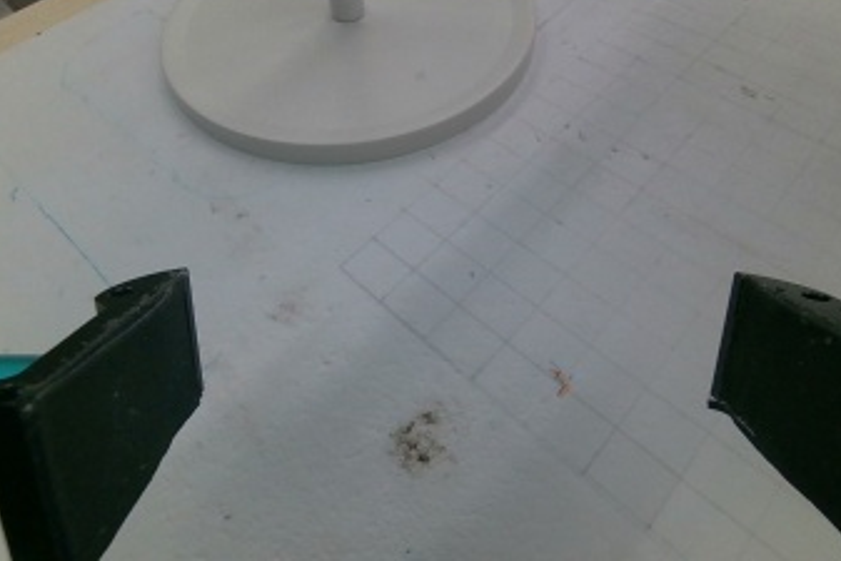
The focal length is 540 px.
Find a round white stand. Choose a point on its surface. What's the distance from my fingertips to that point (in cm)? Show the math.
Where the fingertips would meet: at (448, 297), depth ≈ 11.4 cm
Round white stand: at (355, 58), depth ≈ 28.7 cm
Ahead = object depth - fingertip depth = 28.7 - 11.4 = 17.3 cm
Right of the fingertips ≈ -3.4 cm
Down from the fingertips ≈ -11.6 cm
Total distance = sqrt(ahead^2 + right^2 + down^2) = sqrt(17.3^2 + (-3.4)^2 + (-11.6)^2) = 21.1 cm
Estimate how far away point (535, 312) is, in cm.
21.4
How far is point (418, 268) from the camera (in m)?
0.23
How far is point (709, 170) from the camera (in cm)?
24.7
